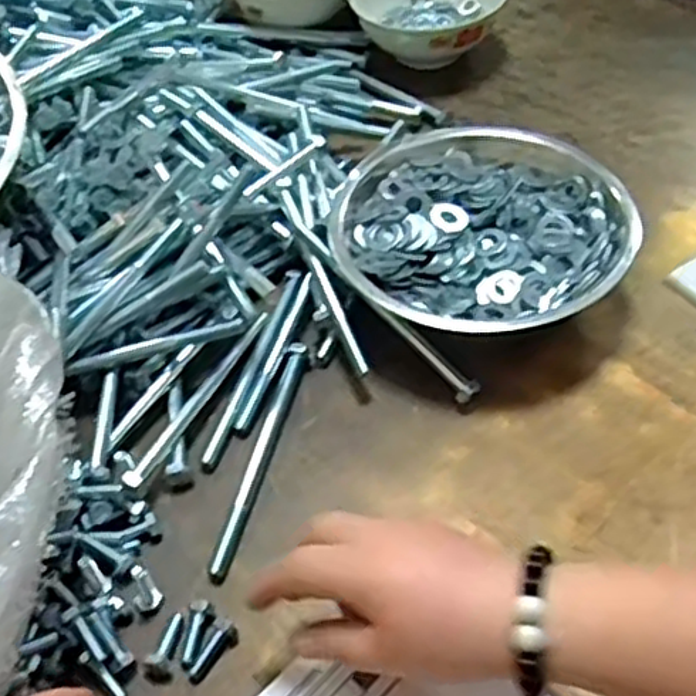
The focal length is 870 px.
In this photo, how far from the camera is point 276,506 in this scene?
0.481 m

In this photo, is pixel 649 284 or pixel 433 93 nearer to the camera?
pixel 649 284

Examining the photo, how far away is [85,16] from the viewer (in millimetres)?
760

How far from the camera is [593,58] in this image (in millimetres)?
752

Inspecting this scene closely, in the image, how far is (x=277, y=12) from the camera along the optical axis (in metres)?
0.762

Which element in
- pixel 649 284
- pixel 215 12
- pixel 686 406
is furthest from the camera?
pixel 215 12

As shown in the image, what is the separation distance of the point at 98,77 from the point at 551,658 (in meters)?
0.582

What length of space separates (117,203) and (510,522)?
0.328 meters

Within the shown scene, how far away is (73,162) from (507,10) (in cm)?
43.6

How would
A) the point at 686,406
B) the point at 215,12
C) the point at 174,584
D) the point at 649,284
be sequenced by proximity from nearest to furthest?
the point at 174,584 < the point at 686,406 < the point at 649,284 < the point at 215,12

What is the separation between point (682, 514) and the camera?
46.3 cm

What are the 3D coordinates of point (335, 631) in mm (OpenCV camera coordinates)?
(-5, 119, 365)

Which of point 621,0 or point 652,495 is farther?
point 621,0

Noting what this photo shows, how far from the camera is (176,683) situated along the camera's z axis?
1.379 ft

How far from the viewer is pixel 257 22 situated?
769 millimetres

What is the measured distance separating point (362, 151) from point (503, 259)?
0.202 meters

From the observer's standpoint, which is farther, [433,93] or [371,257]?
[433,93]

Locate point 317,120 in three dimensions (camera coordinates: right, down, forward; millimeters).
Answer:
(-23, -173, 659)

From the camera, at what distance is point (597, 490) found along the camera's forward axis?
0.476m

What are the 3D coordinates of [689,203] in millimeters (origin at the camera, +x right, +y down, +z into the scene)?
(242, -102, 621)

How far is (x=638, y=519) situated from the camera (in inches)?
18.33

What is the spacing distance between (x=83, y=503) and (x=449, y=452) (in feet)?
0.666

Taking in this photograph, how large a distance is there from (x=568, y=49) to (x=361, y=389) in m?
0.413
